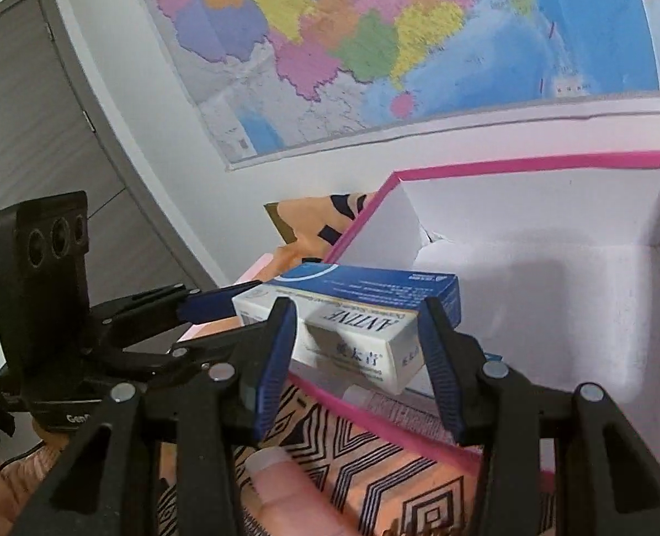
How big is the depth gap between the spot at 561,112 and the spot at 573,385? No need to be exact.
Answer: ~3 cm
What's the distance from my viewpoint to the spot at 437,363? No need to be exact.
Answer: ~9 cm
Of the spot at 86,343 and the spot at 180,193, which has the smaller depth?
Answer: The spot at 86,343
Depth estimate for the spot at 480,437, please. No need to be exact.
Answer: ~7 cm
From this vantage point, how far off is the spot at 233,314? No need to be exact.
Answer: ~20 cm
